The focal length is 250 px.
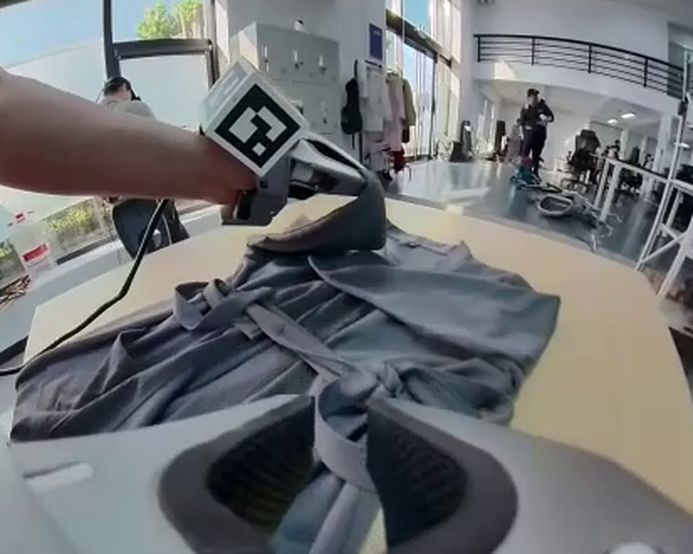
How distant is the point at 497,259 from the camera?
478 millimetres

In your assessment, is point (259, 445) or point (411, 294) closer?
point (259, 445)

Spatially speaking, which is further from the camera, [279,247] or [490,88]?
[490,88]

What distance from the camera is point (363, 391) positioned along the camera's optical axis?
0.210 metres

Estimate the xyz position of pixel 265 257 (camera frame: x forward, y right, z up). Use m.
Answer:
(0.416, -0.137, 0.033)

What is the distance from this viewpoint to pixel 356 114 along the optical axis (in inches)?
103.26

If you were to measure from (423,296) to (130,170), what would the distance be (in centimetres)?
34.7

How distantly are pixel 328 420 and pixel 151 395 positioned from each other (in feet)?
0.612

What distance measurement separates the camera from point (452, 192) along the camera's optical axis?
2934 mm

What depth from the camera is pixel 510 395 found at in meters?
0.209

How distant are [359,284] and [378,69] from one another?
3.420 metres

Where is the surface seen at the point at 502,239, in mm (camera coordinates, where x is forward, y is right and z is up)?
(565, 384, 92)

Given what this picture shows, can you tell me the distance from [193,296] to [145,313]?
93mm

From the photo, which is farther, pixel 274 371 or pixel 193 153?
pixel 274 371

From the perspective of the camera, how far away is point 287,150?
0.698ft

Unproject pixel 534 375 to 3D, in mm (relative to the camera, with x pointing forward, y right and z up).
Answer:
(244, 217, -113)

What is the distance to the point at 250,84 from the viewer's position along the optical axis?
0.504 feet

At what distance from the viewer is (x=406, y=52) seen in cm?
367.0

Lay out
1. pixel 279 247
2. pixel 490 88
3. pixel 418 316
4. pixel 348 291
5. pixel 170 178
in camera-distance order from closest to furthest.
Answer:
1. pixel 170 178
2. pixel 418 316
3. pixel 348 291
4. pixel 279 247
5. pixel 490 88

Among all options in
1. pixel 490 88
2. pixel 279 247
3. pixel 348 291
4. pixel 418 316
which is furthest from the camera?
pixel 490 88

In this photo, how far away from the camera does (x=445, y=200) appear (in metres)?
2.587

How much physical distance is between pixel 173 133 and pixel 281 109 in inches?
3.78

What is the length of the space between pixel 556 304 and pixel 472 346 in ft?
0.565
